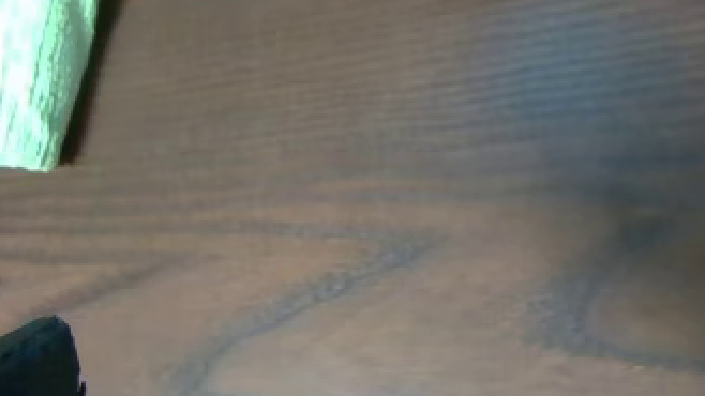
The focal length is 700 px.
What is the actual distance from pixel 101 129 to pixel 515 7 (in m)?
0.19

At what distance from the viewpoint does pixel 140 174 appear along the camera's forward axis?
0.999 feet

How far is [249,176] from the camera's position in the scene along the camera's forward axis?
0.937 ft

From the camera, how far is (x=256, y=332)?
0.27 metres

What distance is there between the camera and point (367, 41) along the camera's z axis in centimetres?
28.3

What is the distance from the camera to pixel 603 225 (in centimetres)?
23.3

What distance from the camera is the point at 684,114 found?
23.3 centimetres

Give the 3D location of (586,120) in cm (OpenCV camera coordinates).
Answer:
(8.5, -2.8, 24.4)

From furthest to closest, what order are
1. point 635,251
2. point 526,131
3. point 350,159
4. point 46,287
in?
point 46,287 > point 350,159 > point 526,131 > point 635,251

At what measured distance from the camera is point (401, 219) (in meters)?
0.26

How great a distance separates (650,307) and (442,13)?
0.445 ft

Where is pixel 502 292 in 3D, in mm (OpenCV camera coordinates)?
(52, 32, 240)

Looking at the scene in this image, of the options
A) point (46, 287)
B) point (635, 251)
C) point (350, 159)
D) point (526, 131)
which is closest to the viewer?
point (635, 251)

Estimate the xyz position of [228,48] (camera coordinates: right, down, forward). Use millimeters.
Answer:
(-54, -66, 306)

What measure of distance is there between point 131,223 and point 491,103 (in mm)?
156

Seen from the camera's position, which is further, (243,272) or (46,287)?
(46,287)

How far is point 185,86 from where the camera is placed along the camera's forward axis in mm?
309

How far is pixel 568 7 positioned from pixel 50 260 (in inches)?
9.38

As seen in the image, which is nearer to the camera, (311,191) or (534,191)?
(534,191)

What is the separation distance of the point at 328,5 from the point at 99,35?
0.12m

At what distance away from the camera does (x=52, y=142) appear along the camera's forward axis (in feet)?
1.01

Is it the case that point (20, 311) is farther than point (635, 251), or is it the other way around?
point (20, 311)

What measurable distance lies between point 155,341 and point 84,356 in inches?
1.26
